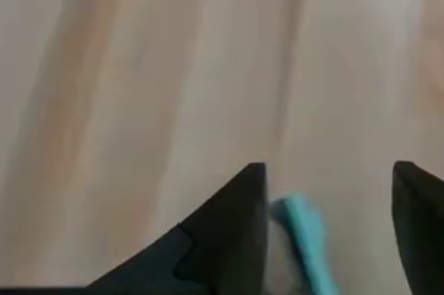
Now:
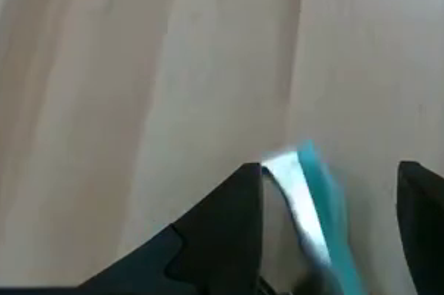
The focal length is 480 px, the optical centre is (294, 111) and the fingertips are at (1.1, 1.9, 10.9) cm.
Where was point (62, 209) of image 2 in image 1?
[98, 223]
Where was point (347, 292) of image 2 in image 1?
out of view
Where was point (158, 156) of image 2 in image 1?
[177, 182]
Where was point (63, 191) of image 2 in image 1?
[100, 208]
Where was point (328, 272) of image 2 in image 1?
[313, 294]
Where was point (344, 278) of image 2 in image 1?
out of view
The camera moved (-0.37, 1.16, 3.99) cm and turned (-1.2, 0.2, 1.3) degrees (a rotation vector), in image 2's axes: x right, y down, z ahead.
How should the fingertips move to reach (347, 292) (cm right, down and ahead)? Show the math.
Match in image 1: out of view, so can't triangulate
Estimated depth ≈ 10.4 cm
Right of the camera = (x - centre x) × depth / focal length = (347 - 294) × 10.4 / 480 = 1.1 cm
Down from the camera = (y - centre y) × depth / focal length = (292 - 111) × 10.4 / 480 = 3.9 cm
From the fingertips = (right, down, depth) - fingertips = (1.1, 3.9, 10.4) - (1.1, 1.9, 10.9) = (0.0, 2.0, -0.5) cm
Between the fingers? maybe
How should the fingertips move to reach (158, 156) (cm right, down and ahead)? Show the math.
Match in image 1: (177, 182)
Lens distortion: small
Without the rotation = (177, 182) rotated by (1.2, -0.2, -1.3) degrees = (177, 174)
Disparity in x = 177 - 158 = 19 px
Pixels from centre = 177 - 294 = -117 px
Depth = (focal length × move right - pixels from centre × move ahead) / disparity = (480 × (-0.37) - (-117) × 3.99) / 19 = (-177.6 - (-466.83)) / 19 = 289.23 / 19 = 15.2 cm
Right of the camera = (x - centre x) × depth / focal length = (158 - 294) × 15.2 / 480 = -4.3 cm
Down from the camera = (y - centre y) × depth / focal length = (156 - 111) × 15.2 / 480 = 1.4 cm
From the fingertips = (right, down, depth) - fingertips = (-4.3, 1.4, 15.2) - (1.1, 1.9, 10.9) = (-5.4, -0.5, 4.3) cm
Between the fingers? no
